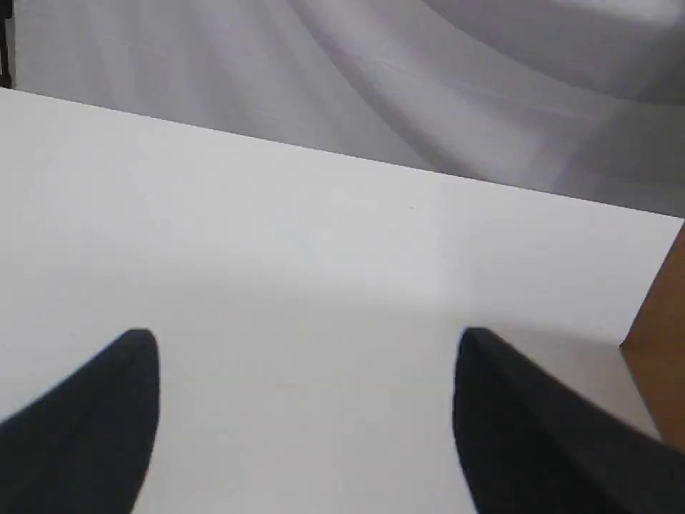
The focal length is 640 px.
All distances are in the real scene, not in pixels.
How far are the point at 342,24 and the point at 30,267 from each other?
94.4 centimetres

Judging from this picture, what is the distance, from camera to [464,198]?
0.596 metres

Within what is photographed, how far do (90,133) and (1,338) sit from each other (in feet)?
0.987

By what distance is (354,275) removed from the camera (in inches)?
18.15

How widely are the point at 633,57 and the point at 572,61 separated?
0.326 ft

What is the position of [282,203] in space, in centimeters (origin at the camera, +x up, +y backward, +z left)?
(4.4, -53.2, 5.0)

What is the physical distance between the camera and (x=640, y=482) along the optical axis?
0.233 ft

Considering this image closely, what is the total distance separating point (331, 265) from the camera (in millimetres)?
465

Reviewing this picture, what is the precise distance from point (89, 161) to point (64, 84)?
31.38 inches

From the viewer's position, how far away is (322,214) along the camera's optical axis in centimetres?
52.8

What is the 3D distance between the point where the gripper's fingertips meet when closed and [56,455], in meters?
0.055

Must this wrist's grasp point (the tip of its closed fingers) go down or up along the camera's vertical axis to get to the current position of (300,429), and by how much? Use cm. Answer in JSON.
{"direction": "down", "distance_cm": 6.4}

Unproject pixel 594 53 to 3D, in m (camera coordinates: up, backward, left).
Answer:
(0.365, -1.170, -0.450)

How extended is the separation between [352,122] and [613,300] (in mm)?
904

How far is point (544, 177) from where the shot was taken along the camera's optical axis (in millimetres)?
1348

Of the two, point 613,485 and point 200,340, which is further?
point 200,340

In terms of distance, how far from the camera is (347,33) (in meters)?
1.217

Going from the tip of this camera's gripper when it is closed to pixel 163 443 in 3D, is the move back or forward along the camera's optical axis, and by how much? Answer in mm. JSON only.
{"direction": "forward", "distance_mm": 180}

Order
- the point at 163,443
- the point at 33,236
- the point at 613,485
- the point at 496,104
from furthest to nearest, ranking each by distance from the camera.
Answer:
the point at 496,104
the point at 33,236
the point at 163,443
the point at 613,485

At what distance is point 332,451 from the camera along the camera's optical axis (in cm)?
31.9

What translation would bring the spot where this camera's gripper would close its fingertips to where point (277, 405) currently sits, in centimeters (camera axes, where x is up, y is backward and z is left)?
(-5.5, -21.6, 2.8)

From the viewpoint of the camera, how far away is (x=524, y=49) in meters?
1.197

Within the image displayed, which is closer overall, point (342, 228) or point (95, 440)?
point (95, 440)

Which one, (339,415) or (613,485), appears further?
(339,415)

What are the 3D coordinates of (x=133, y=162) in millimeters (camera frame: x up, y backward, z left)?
(83, -554, 185)

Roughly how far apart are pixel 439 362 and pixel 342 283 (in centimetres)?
9.0

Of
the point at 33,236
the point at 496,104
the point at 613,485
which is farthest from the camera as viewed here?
the point at 496,104
